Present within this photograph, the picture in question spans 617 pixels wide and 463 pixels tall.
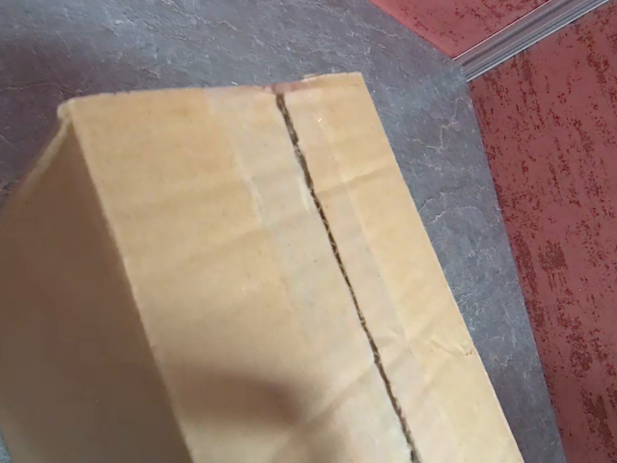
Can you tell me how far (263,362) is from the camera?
0.10 meters

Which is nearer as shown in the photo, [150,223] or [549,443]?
[150,223]

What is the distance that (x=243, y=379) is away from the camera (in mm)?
99

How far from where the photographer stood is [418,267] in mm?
173

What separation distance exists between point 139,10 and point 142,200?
0.971 feet

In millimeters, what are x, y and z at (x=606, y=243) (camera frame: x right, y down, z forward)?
(397, 19, 737)

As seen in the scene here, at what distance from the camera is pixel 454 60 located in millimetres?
880

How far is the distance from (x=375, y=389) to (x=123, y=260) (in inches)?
3.23

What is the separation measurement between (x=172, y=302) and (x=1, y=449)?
6.59 inches

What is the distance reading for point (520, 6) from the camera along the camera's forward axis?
0.79 metres

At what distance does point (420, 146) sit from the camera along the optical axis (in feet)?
2.06

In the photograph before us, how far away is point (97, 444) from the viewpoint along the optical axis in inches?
4.35

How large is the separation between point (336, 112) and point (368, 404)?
89 millimetres

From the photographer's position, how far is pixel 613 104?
0.76 m

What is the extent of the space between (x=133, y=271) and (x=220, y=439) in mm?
38

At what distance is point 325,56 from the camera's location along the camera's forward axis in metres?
0.52

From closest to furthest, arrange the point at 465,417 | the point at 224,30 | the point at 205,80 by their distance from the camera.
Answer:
1. the point at 465,417
2. the point at 205,80
3. the point at 224,30

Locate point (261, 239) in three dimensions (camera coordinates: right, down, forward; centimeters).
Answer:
(-1.3, 0.2, 11.5)

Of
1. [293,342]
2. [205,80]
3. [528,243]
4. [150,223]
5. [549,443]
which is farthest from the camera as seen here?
[528,243]

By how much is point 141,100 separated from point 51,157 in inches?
0.96

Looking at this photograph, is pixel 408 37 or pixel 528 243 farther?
pixel 528 243

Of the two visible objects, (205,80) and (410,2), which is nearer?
(205,80)

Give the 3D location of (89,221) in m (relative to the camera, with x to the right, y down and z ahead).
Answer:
(-0.047, -0.002, 0.086)
